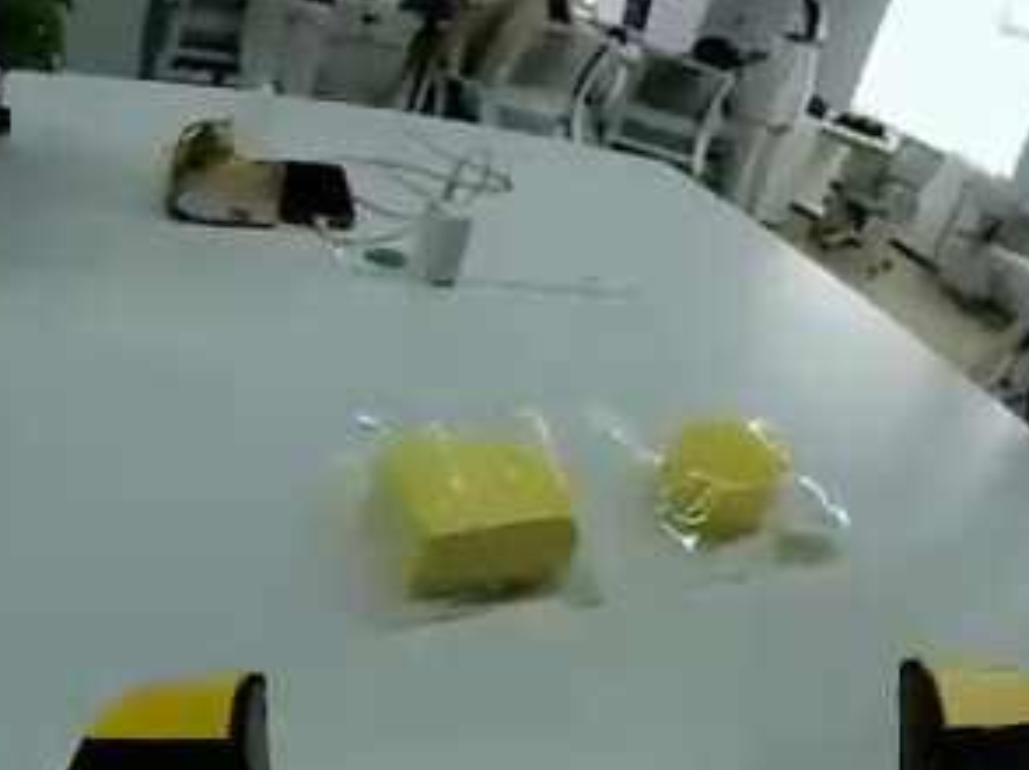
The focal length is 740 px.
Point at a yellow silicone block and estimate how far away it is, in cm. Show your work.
Position in the image: (481, 516)
Edge pixels: (379, 516), (572, 516)
Size in pixels = 572 − 379 = 193 px
True size ≈ 9.4 cm
Distance from the camera = focal length × true size ÷ size in pixels = 740 × 9.4 ÷ 193 = 36.0 cm
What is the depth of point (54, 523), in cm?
27.7
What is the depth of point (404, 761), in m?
0.25
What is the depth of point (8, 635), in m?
0.22
